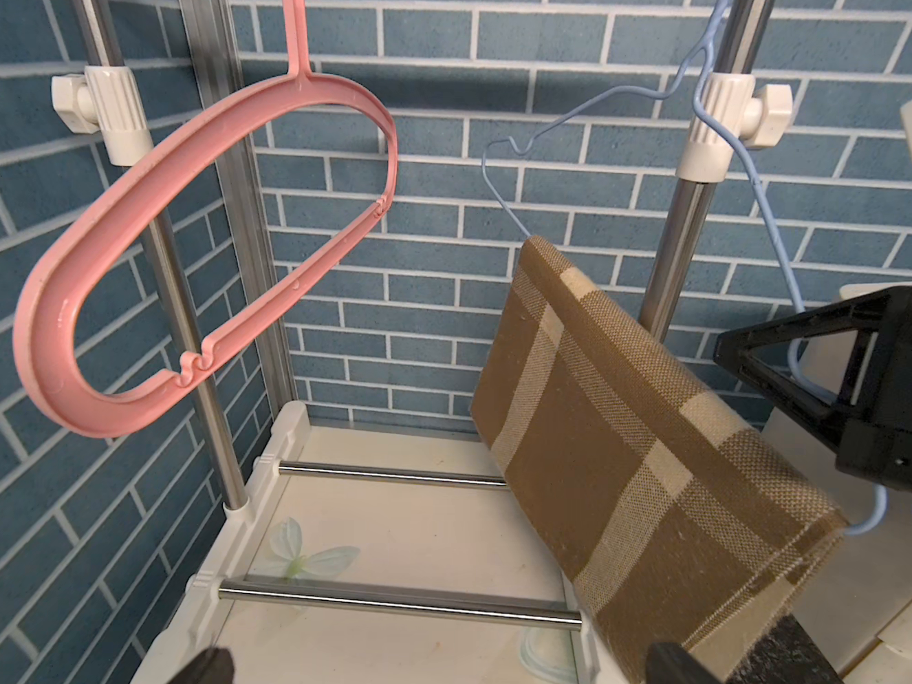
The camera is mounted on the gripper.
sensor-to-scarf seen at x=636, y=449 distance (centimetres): 31.5
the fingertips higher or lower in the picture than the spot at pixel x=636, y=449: lower
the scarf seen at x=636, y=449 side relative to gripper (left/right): right
